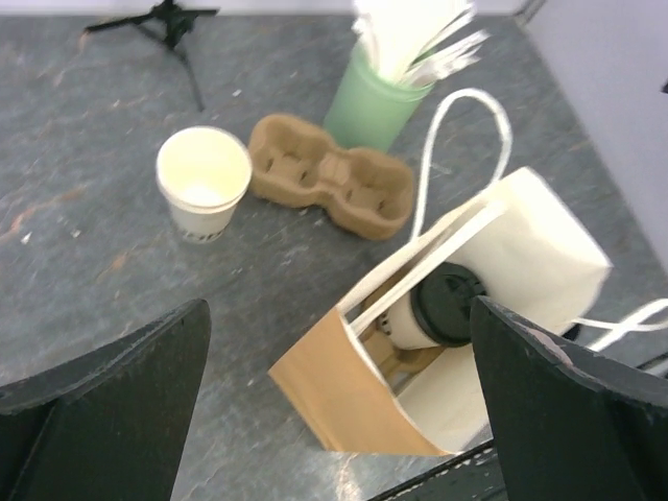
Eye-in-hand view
The surface at 457,304 — depth, in m? Answer in JSON. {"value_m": 0.454}
What's nearer the camera in this picture, the surface at 116,357 or the surface at 229,197? Answer in JSON. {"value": "surface at 116,357"}
Tell me how far into the scene the surface at 32,196 sits, measured from the camera. (in m) Answer in JSON. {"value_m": 0.512}
What distance is the surface at 325,140 from the camera at, in m? Answer in JSON. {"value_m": 0.570}
Give me the depth of the surface at 541,444. (in m) Answer in JSON. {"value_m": 0.095}
